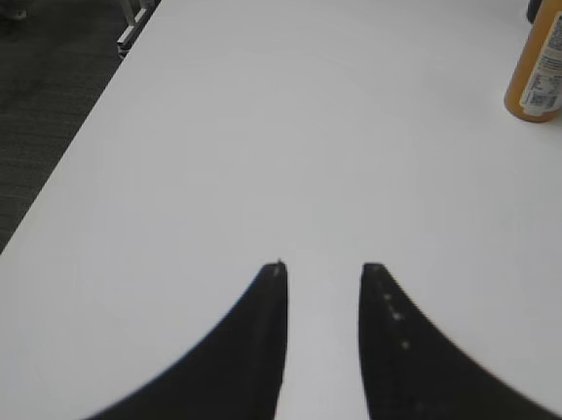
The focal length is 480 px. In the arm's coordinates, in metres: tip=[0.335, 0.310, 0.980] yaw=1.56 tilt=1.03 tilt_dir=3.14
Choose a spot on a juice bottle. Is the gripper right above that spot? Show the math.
Juice bottle: pixel (560, 41)
Going straight down, the gripper lands: below the image
Offset right in the image ≈ 0.204 m
Offset up in the image ≈ 0.299 m
Image right, in the arm's axes = (cos(yaw), sin(yaw)) = (cos(1.56), sin(1.56)) = (0.011, 1.000)
Image up, in the arm's axes = (-sin(yaw), cos(yaw)) = (-1.000, 0.011)
Move = offset right × image right + offset up × image up = 0.204 × (0.011, 1.000) + 0.299 × (-1.000, 0.011) = (-0.297, 0.207) m
New position = tip + move = (0.335, 0.310) + (-0.297, 0.207) = (0.038, 0.517) m
Length of the move = √((-0.297)² + 0.207²) = 0.362 m
Lined up (within 0.02 m)? 0.362 ≥ 0.02, so no
